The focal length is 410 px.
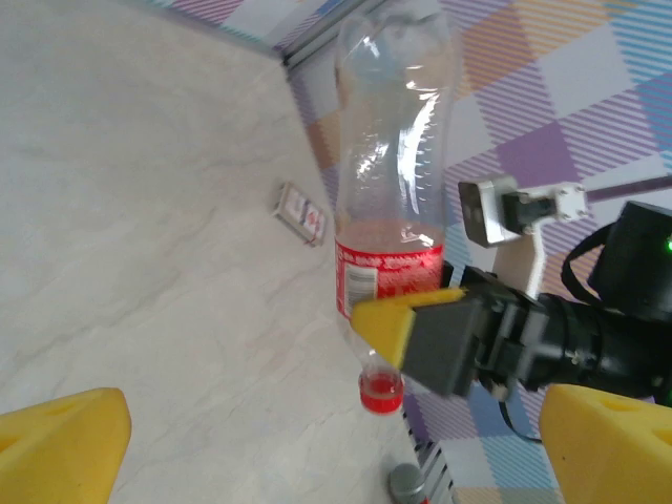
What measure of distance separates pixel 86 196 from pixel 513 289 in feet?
1.150

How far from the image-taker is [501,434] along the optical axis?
66.8cm

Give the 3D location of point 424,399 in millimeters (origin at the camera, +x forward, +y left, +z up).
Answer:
(727, -168, -259)

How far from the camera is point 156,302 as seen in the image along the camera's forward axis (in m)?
0.383

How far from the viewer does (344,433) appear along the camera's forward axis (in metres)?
0.537

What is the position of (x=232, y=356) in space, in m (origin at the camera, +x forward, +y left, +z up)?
(0.432, 0.102, -0.108)

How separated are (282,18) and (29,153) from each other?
0.454 m

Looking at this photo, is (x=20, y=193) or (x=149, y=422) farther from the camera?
(x=149, y=422)

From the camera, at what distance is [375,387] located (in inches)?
10.77

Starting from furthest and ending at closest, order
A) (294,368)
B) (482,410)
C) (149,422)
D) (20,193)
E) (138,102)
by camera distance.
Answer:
(482,410), (294,368), (138,102), (149,422), (20,193)

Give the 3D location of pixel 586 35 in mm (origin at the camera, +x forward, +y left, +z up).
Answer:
(528, -332, 283)

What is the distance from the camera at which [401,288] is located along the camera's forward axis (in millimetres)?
231

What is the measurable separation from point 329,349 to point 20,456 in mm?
511

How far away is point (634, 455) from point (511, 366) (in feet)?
0.544

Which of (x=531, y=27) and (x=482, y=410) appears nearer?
(x=531, y=27)

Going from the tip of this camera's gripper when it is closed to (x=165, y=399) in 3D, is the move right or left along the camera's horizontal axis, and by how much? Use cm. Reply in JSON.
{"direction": "left", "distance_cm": 14.6}

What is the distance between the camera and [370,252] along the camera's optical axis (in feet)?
0.736

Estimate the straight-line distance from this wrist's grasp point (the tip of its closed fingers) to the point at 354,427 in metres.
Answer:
0.504

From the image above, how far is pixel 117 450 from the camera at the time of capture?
0.088m

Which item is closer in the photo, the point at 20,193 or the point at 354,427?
the point at 20,193

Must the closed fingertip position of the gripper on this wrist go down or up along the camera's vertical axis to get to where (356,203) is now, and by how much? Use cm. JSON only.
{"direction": "up", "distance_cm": 6.3}

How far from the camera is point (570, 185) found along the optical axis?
0.229 meters

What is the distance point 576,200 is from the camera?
226 mm

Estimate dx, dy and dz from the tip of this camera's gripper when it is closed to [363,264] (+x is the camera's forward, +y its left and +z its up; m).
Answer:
(0.134, -0.018, 0.029)

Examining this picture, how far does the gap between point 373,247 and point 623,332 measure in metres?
0.169

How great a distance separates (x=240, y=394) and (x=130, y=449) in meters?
0.121

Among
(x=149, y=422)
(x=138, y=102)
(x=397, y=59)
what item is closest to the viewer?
(x=397, y=59)
